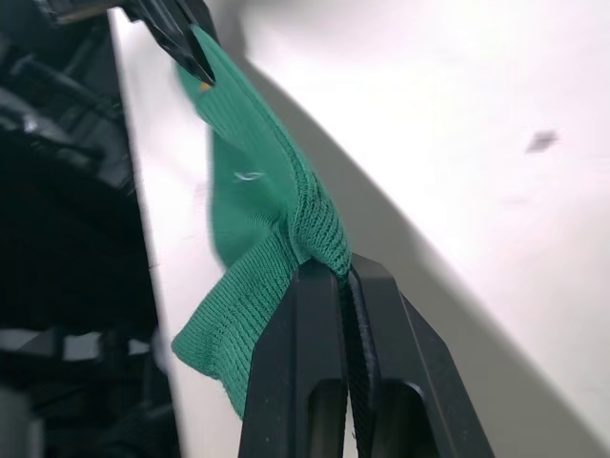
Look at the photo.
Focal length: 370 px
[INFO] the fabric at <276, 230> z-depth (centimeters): 11.4
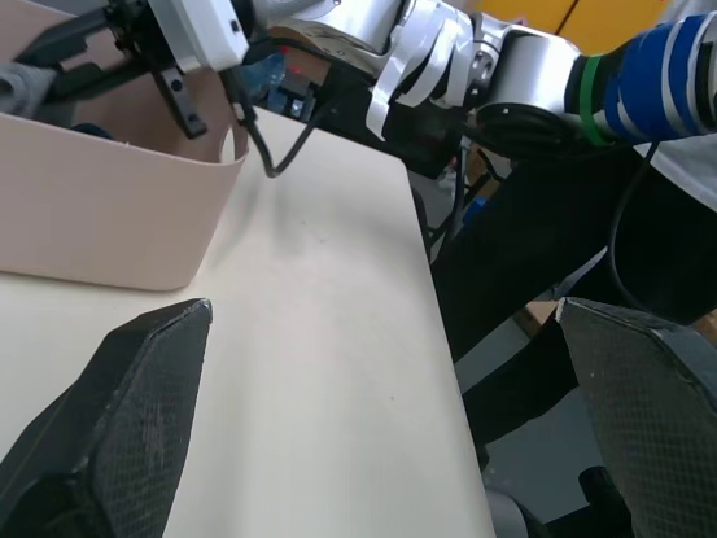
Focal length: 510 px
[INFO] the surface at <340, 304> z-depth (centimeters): 36.9
